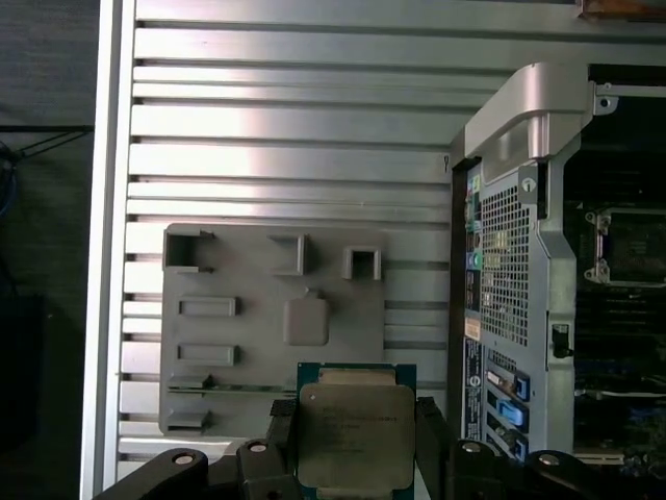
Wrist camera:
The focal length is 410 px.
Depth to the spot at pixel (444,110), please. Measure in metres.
Roughly 0.419 meters.

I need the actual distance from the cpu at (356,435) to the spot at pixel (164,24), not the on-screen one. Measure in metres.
Roughly 0.446 meters.

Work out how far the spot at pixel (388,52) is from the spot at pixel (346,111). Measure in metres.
Roughly 0.076 meters.

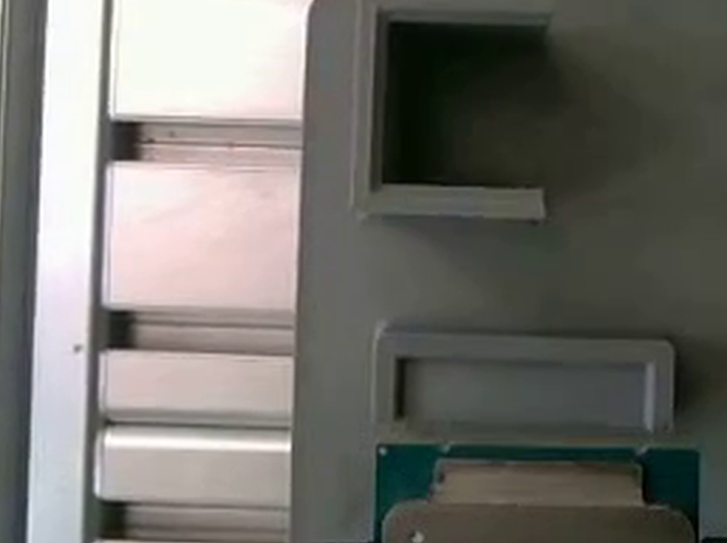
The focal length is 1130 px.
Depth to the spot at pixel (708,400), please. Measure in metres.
Roughly 0.228 meters.

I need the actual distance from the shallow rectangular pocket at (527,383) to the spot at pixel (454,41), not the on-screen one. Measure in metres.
Roughly 0.068 meters.

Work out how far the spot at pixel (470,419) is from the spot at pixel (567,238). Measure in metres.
Roughly 0.041 meters.

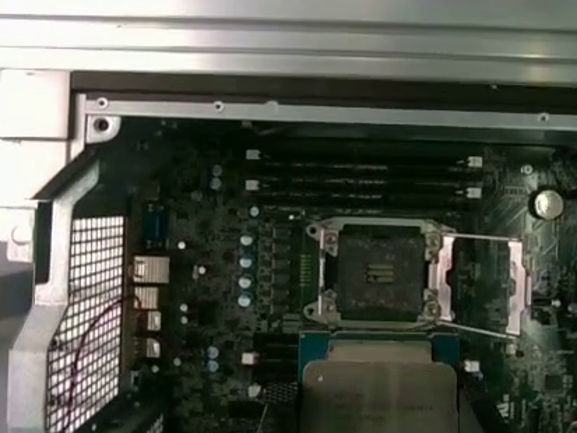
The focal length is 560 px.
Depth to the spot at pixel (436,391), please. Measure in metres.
Roughly 0.150 meters.

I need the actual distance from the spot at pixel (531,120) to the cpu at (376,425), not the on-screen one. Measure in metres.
Roughly 0.143 meters.

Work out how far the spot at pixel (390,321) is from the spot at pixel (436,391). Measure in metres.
Roughly 0.230 meters.

